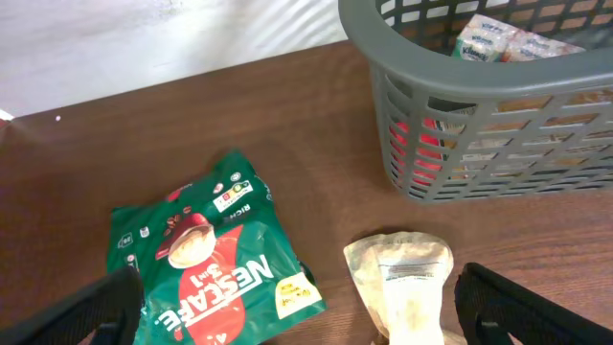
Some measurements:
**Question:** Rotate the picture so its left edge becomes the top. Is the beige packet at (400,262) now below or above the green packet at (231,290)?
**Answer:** below

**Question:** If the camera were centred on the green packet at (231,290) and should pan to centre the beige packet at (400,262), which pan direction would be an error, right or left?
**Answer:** left

